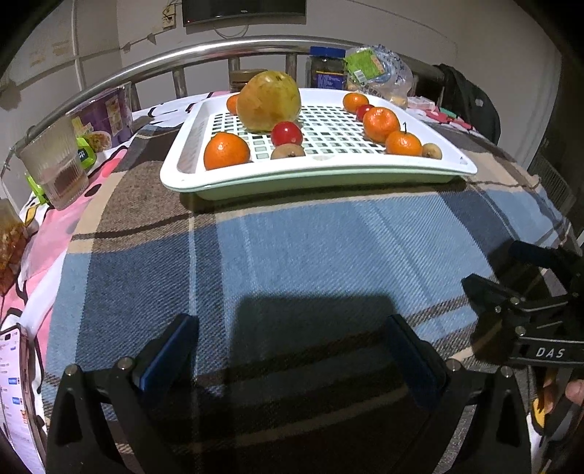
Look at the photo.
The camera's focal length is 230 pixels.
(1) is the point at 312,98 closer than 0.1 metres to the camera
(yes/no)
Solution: no
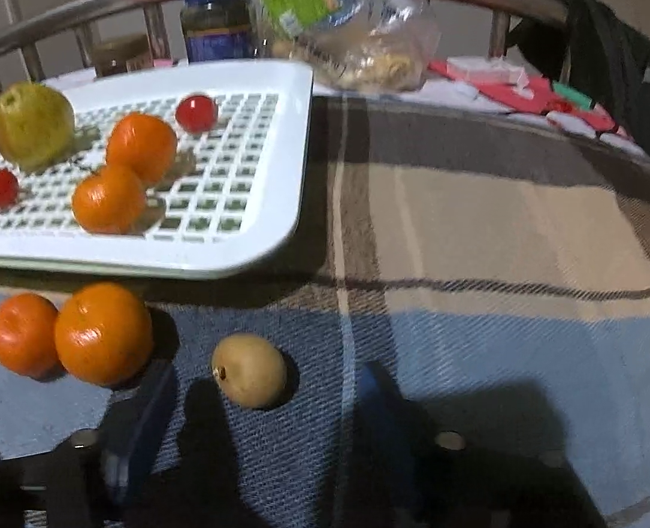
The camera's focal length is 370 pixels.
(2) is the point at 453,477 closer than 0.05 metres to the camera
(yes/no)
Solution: no
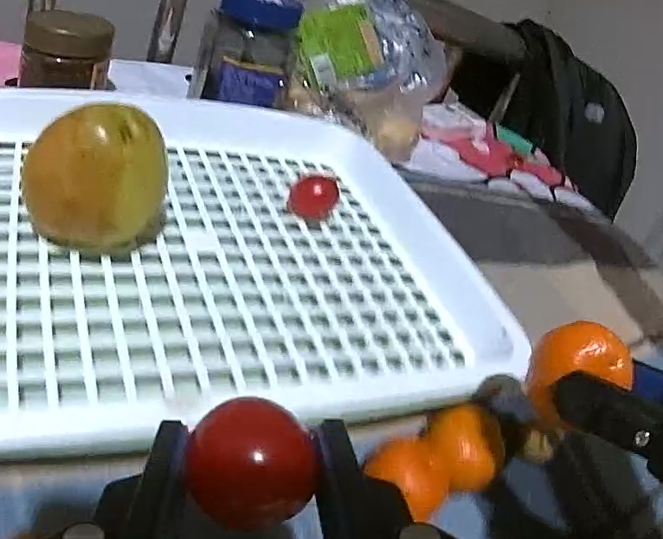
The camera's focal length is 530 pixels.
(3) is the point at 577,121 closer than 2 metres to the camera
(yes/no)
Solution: yes
